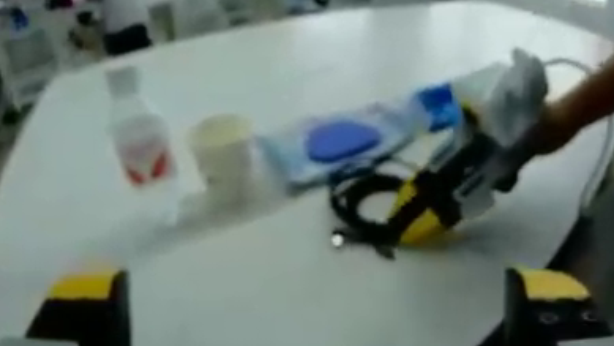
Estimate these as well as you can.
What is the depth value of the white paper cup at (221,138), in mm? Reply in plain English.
335 mm or so.
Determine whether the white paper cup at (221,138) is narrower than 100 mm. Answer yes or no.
yes
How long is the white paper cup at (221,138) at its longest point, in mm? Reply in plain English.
I'd put the white paper cup at (221,138) at 101 mm.
